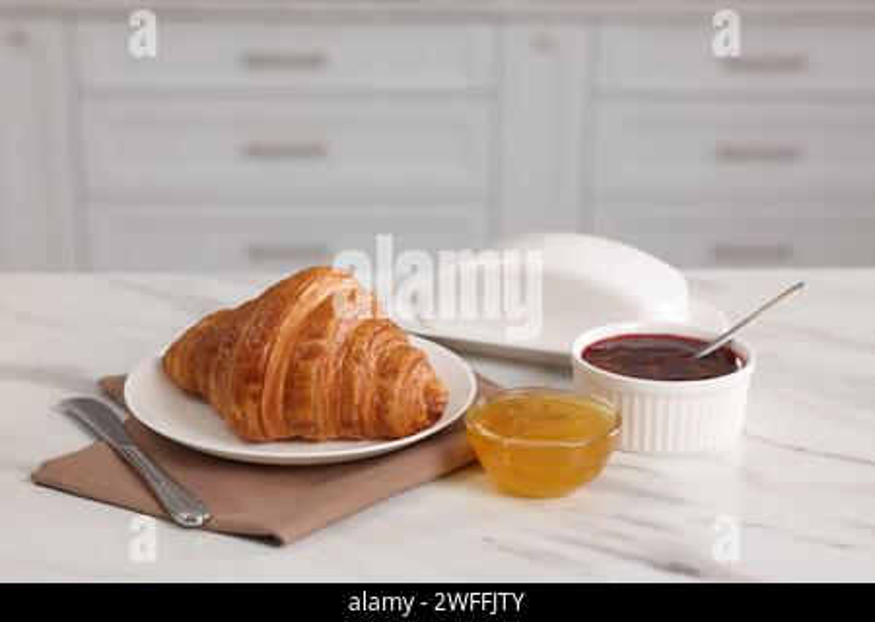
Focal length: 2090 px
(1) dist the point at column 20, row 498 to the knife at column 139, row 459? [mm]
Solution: 62mm
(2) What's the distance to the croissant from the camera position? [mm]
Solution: 1054mm
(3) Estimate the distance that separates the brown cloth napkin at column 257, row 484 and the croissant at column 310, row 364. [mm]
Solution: 69mm
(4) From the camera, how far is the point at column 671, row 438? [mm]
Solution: 1080mm
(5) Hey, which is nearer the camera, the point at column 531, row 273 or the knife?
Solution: the knife
